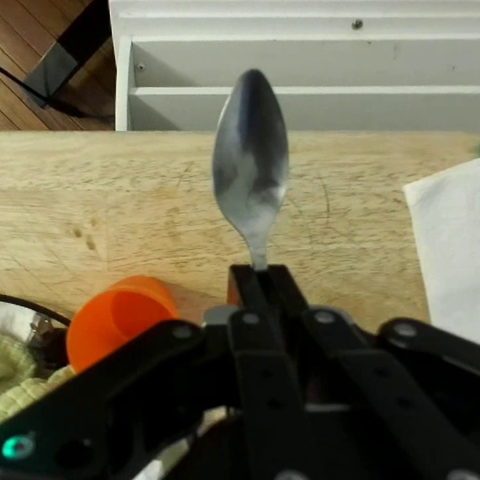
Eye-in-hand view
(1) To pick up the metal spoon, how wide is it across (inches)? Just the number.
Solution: 1.0
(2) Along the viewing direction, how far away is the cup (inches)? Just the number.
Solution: 13.4
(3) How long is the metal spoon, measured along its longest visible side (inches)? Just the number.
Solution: 2.4
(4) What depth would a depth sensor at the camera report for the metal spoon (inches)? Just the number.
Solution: 6.0
